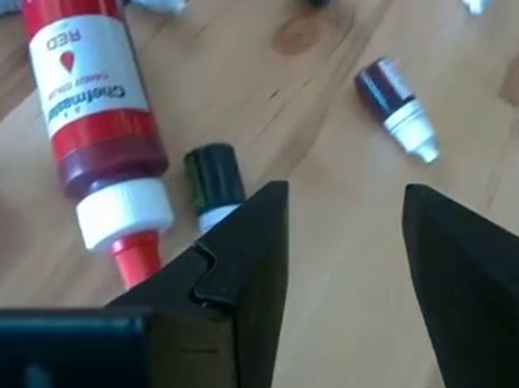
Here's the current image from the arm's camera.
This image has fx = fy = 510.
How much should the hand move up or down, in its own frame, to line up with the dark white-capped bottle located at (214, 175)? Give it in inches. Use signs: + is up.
-1.0
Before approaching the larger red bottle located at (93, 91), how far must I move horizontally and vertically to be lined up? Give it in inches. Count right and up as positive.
(-3.2, 0.3)
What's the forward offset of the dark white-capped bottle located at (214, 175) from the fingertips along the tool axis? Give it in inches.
2.7
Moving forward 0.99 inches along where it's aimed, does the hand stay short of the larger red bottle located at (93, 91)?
Yes
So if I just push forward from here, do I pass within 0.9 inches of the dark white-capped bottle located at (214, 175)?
No
